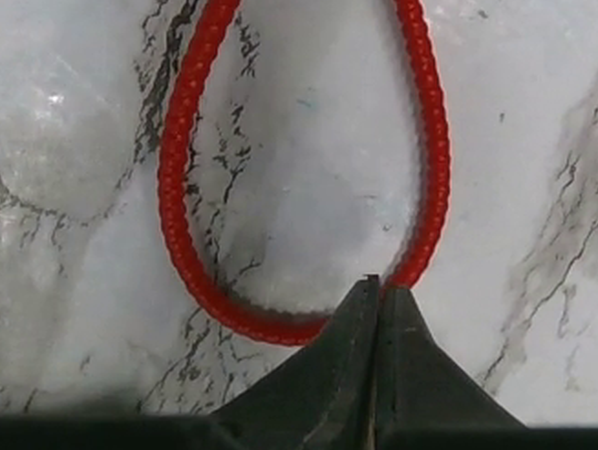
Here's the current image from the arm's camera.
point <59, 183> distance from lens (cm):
15
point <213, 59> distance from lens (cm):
14
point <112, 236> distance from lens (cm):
16
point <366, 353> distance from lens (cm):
10
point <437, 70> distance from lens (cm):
15
